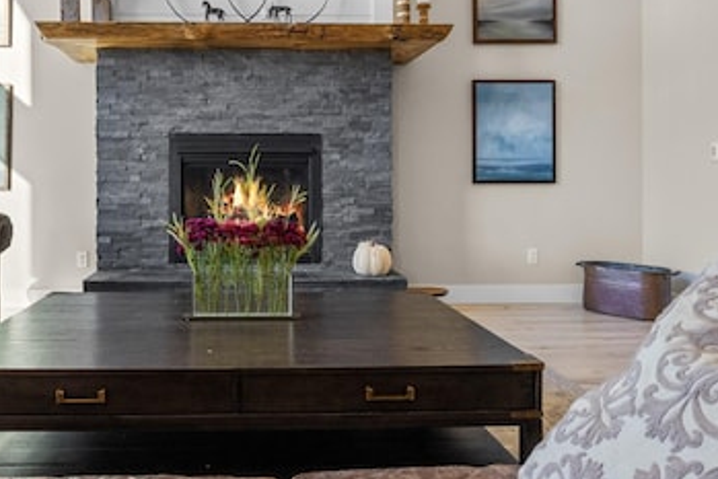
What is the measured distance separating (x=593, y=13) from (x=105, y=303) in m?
4.30

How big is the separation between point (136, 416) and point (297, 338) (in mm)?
569

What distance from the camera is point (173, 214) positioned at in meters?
4.43

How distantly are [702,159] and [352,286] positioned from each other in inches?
96.2

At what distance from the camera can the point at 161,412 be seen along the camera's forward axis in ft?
5.97

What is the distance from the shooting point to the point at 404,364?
6.34 feet

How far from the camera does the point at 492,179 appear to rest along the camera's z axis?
538 centimetres

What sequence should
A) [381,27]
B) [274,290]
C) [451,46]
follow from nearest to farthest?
1. [274,290]
2. [381,27]
3. [451,46]

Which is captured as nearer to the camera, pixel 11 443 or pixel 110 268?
pixel 11 443

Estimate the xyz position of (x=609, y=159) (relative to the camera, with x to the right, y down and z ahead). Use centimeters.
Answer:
(183, -61, 554)

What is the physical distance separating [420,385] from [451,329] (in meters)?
0.46

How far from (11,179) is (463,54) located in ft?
11.1

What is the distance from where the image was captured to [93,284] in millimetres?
4044

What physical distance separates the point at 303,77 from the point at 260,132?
47 centimetres

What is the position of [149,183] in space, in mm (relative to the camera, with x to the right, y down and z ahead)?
(-1393, -366, 4543)

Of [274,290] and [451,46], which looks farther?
[451,46]

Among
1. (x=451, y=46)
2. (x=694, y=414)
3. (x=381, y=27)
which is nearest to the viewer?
(x=694, y=414)

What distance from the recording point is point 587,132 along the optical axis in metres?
5.50

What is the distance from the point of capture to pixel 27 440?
1.96 m

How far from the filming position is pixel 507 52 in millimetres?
5328

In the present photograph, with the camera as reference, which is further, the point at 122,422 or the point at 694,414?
the point at 122,422

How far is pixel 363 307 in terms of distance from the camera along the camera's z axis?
274 centimetres

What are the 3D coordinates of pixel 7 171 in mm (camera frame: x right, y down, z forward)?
(-2497, -475, 4724)
